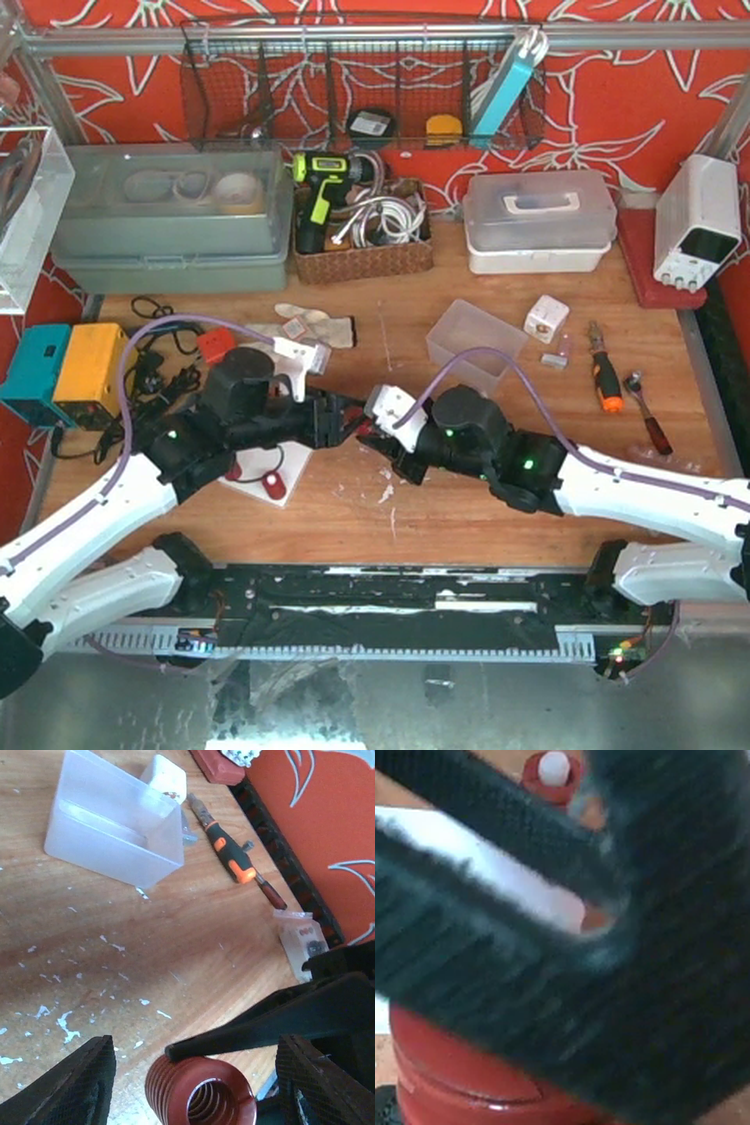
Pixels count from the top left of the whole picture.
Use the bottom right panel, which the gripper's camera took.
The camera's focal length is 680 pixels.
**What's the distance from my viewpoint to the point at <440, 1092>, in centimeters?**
6.8 centimeters

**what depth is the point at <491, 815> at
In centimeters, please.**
10.3 centimeters

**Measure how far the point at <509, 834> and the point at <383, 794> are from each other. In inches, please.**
11.2 inches

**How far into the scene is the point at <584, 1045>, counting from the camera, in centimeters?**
4.8 centimeters

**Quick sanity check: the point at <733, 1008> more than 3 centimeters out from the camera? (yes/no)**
yes

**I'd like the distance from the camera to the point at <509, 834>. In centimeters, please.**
10.4 centimeters

